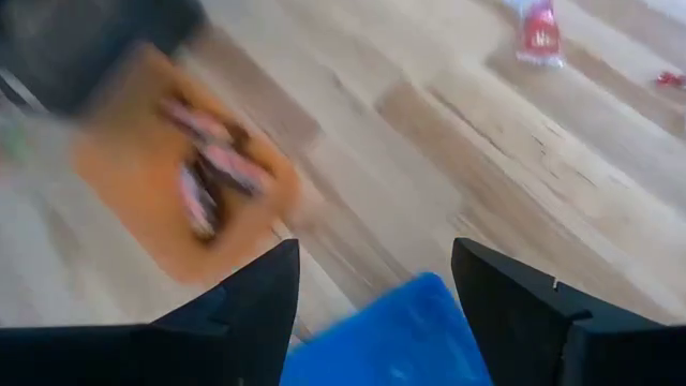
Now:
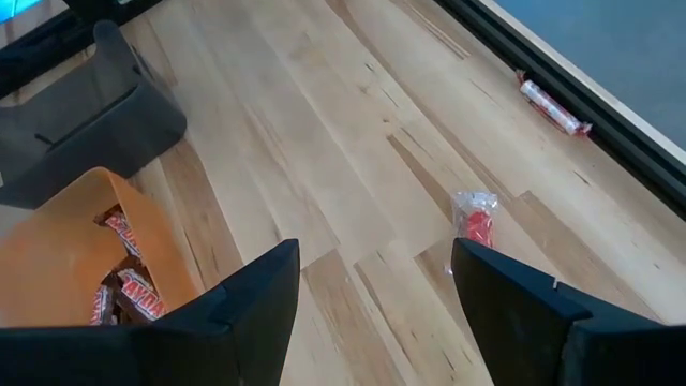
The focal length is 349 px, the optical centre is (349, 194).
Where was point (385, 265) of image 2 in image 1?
[455, 79]
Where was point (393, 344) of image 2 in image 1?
[482, 142]
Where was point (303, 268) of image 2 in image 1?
[375, 104]
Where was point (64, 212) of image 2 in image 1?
[120, 110]
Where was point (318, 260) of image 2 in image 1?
[387, 93]
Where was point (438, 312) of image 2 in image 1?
[517, 104]
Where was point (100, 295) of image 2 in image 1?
[183, 178]
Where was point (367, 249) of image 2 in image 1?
[433, 70]
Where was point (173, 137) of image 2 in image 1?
[197, 23]
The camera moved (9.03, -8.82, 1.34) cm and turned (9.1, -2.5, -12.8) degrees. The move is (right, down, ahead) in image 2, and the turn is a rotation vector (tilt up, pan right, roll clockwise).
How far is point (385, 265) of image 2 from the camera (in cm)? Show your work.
Same point in image 1: (455, 79)
Lens distortion: small
With the camera's turn undone = (455, 79) rotated by (-9.1, 2.5, 12.8) degrees = (484, 163)
Shift in y = 163 - 265 = -102 px
Pixels from centre = 163 - 194 = -31 px
Depth = (focal length * move down - pixels from centre * move ahead) / shift = (349 * (-8.82) - (-31) * 1.34) / (-102) = (-3078.18 - (-41.54)) / (-102) = -3036.64 / (-102) = 29.8 cm
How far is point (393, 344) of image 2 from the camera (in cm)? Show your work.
Same point in image 1: (482, 142)
Lens distortion: small
With the camera's turn undone = (482, 142) rotated by (-9.1, 2.5, 12.8) degrees = (501, 230)
Shift in y = 230 - 344 = -114 px
Pixels from centre = 230 - 194 = 36 px
Depth = (focal length * move down - pixels from centre * move ahead) / shift = (349 * (-8.82) - 36 * 1.34) / (-114) = (-3078.18 - 48.24) / (-114) = -3126.42 / (-114) = 27.4 cm
